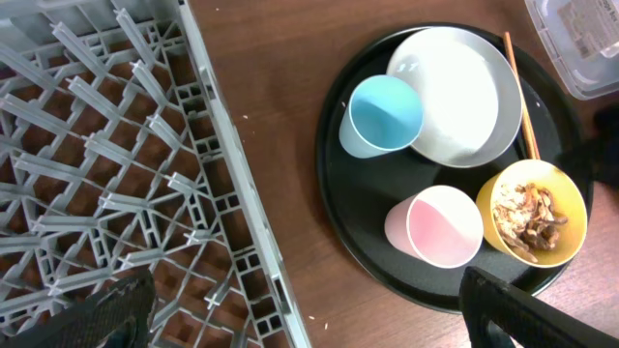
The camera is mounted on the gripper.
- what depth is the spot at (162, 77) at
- 36.0 cm
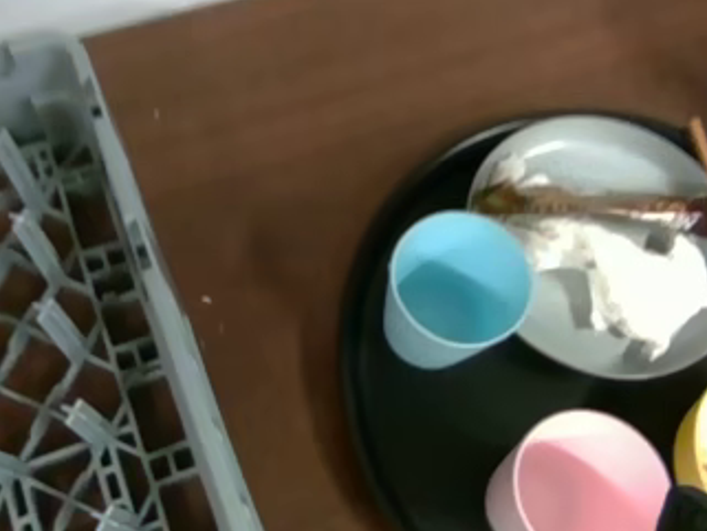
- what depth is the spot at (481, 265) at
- 41.6 cm
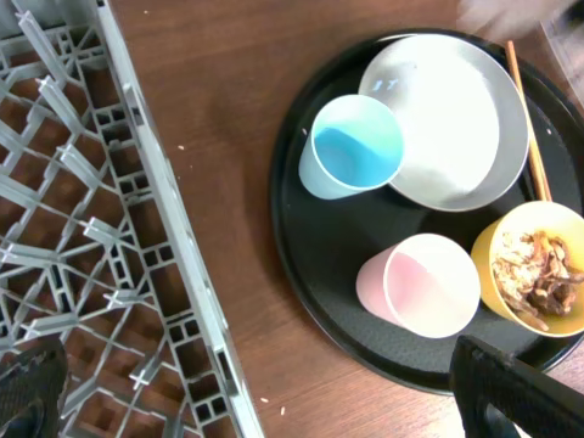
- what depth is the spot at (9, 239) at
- 30.8 cm
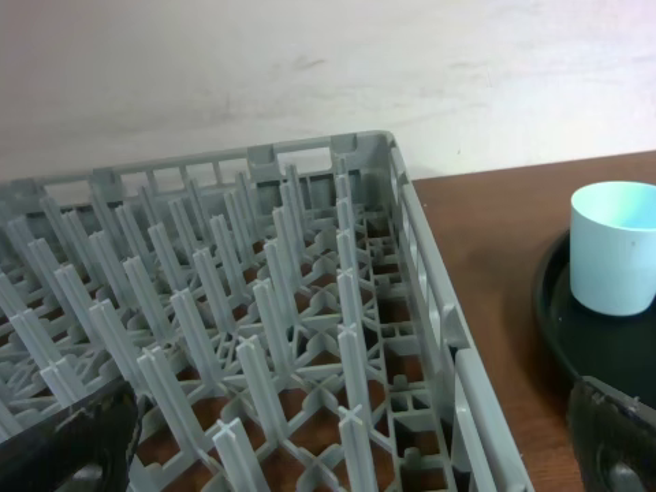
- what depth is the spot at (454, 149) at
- 59.4 cm
